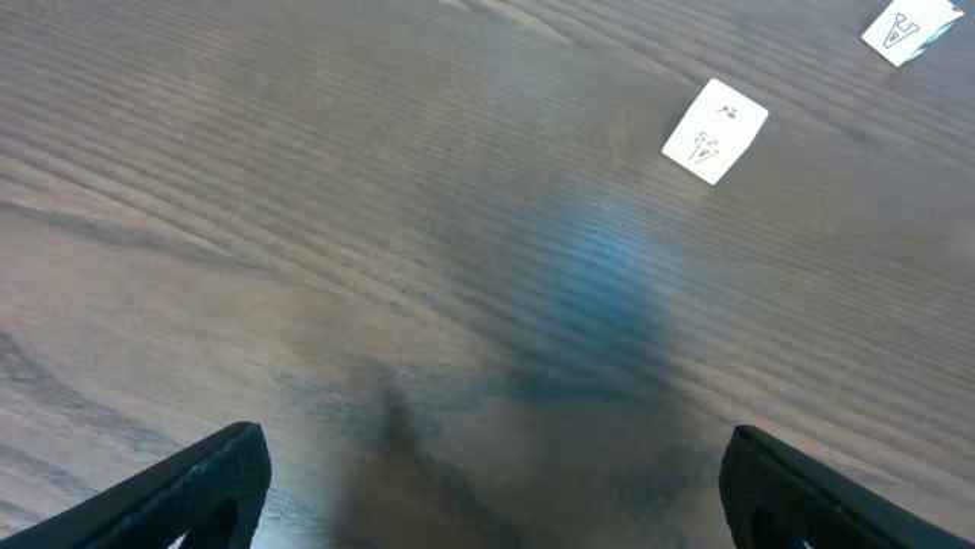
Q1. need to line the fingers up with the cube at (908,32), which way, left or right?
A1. Confirmed: right.

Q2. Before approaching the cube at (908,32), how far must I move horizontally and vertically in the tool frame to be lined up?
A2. It's 25 cm right and 7 cm up.

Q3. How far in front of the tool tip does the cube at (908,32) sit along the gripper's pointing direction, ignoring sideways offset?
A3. 26 cm more.

